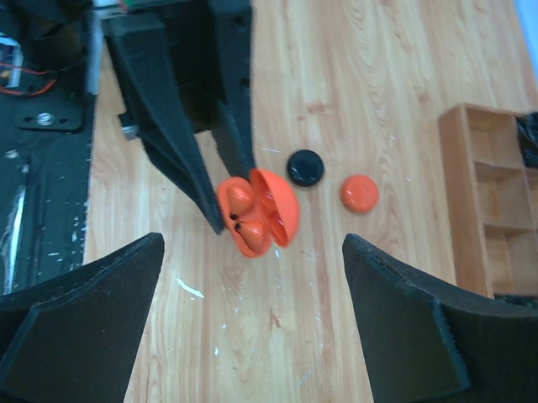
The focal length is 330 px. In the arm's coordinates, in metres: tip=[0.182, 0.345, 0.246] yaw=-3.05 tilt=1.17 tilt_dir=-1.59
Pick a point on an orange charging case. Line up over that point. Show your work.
Orange charging case: at (275, 210)
Spot straight below the gripper: (238, 252)
Error right in the picture ≈ 0.018 m
Error up in the picture ≈ 0.021 m
Picture right, in the arm's axes = (cos(yaw), sin(yaw)) = (cos(-3.05), sin(-3.05)) = (-0.996, -0.091)
Picture up, in the arm's axes = (-sin(yaw), cos(yaw)) = (0.091, -0.996)
Move = error right · picture right + error up · picture up = 0.018 · (-0.996, -0.091) + 0.021 · (0.091, -0.996) = (-0.016, -0.023) m
New position = tip + move = (0.182, 0.345) + (-0.016, -0.023) = (0.166, 0.322) m
Distance to move = √((-0.016)² + (-0.023)²) = 0.028 m
Lined up before moving (within 0.02 m)? 0.028 ≥ 0.02, so no
